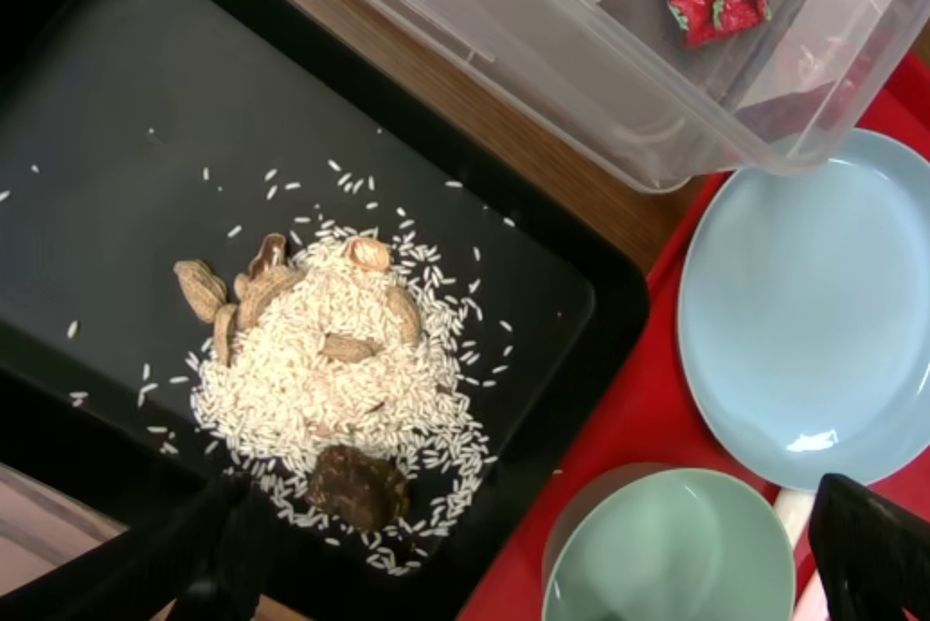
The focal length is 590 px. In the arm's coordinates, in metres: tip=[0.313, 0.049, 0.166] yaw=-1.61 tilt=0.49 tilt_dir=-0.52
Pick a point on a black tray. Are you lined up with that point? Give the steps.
Black tray: pixel (143, 62)
Where the gripper would land: (446, 363)
Gap right in the picture: about -0.122 m
Gap up in the picture: about 0.121 m
Picture right, in the arm's axes = (cos(yaw), sin(yaw)) = (cos(-1.61), sin(-1.61)) = (-0.039, -0.999)
Picture up, in the arm's axes = (-sin(yaw), cos(yaw)) = (0.999, -0.039)
Move = gap right * picture right + gap up * picture up = -0.122 * (-0.039, -0.999) + 0.121 * (0.999, -0.039) = (0.126, 0.117) m
Goal = tip + move = (0.313, 0.049) + (0.126, 0.117) = (0.439, 0.166) m
Distance to move = sqrt(0.126^2 + 0.117^2) = 0.172 m
Lined up (within 0.02 m)? 0.172 >= 0.02, so no
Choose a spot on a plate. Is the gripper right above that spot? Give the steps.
Plate: pixel (831, 308)
Where the gripper would land: (446, 363)
Gap right in the picture: about 0.203 m
Gap up in the picture: about 0.025 m
Picture right, in the arm's axes = (cos(yaw), sin(yaw)) = (cos(-1.61), sin(-1.61)) = (-0.039, -0.999)
Picture up, in the arm's axes = (-sin(yaw), cos(yaw)) = (0.999, -0.039)
Move = gap right * picture right + gap up * picture up = 0.203 * (-0.039, -0.999) + 0.025 * (0.999, -0.039) = (0.017, -0.204) m
Goal = tip + move = (0.313, 0.049) + (0.017, -0.204) = (0.330, -0.155) m
Distance to move = sqrt(0.017^2 + (-0.204)^2) = 0.205 m
Lined up (within 0.02 m)? 0.205 >= 0.02, so no
